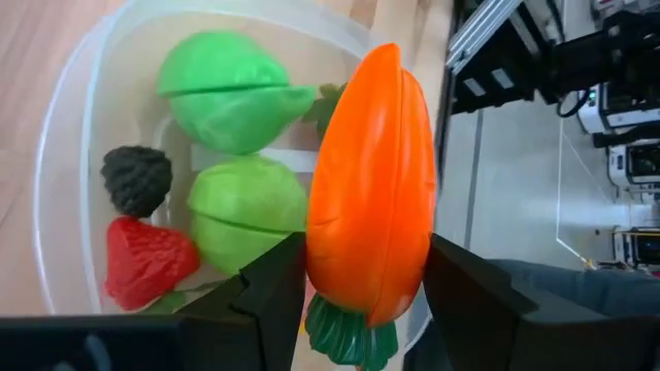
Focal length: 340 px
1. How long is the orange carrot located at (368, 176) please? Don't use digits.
eight centimetres
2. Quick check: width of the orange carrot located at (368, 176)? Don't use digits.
three centimetres
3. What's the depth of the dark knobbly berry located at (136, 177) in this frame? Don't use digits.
twelve centimetres
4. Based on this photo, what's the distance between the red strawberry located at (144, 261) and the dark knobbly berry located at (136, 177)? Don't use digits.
three centimetres
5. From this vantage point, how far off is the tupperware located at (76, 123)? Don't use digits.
fourteen centimetres
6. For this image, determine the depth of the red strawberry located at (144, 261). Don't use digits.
twelve centimetres
